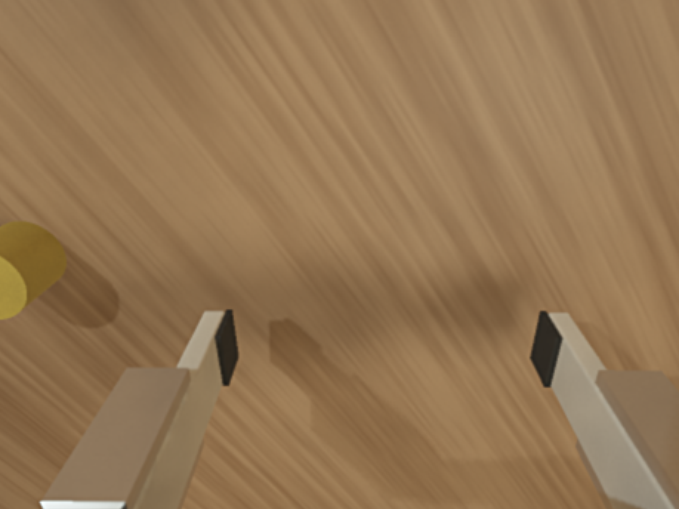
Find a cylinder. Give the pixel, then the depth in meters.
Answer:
(15, 268), 0.161 meters

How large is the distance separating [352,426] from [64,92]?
0.579ft

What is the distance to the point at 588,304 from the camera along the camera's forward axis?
189 mm

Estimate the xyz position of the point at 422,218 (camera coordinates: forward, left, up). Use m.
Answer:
(0.176, -0.031, 0.014)

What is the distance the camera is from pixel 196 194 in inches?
6.85

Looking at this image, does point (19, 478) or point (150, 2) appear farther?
point (19, 478)

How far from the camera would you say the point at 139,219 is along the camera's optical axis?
0.586 ft

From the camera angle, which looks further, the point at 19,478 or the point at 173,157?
the point at 19,478

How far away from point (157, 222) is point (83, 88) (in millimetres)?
51

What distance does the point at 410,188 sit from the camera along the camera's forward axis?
6.73 inches

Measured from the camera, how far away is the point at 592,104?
15.7cm

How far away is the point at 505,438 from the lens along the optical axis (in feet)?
0.726

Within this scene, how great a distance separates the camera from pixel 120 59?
15.5 cm

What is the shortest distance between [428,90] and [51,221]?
0.146m

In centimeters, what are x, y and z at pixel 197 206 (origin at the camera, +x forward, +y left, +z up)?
(17.6, 5.2, 1.8)

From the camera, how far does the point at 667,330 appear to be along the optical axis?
194 millimetres

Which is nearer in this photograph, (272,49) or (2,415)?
(272,49)

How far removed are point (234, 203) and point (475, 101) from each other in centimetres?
9.2
